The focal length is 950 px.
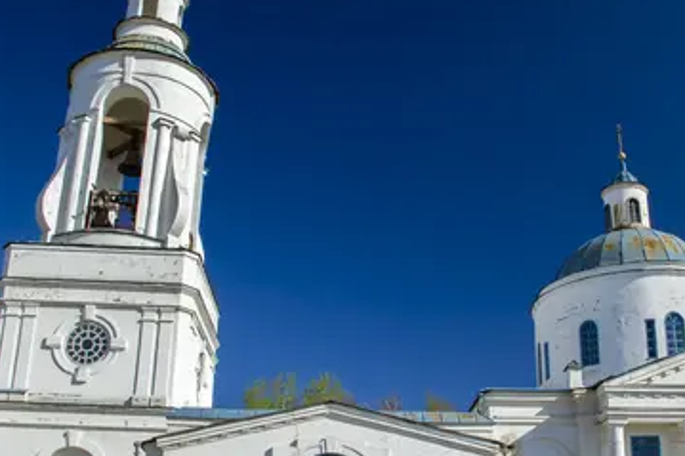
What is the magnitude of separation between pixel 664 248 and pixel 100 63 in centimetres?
2047

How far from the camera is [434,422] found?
93.2 feet

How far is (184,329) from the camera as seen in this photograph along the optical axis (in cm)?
2836

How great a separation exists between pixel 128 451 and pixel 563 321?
16.3 meters

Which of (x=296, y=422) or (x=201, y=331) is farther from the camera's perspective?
(x=201, y=331)

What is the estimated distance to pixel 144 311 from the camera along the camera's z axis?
27892mm

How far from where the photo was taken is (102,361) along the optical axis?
2757 centimetres

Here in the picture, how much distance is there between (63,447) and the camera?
26.6 meters

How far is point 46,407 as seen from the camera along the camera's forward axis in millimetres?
26893

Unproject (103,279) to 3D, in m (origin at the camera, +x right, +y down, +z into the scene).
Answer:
(-6.85, 1.51, 28.03)

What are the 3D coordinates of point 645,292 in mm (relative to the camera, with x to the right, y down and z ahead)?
(10756, 2295, 32806)

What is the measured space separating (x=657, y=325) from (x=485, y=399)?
7.71 m

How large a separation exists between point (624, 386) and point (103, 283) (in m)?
15.7

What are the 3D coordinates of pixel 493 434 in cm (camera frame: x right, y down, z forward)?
(463, 635, 2868)

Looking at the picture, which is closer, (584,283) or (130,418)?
(130,418)

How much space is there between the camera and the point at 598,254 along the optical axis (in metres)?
34.6

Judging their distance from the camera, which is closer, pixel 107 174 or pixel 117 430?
pixel 117 430

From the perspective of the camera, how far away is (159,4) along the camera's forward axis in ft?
110

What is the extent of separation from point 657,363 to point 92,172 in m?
18.3

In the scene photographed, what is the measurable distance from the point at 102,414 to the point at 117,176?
9278 mm

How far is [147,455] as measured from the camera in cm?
2568
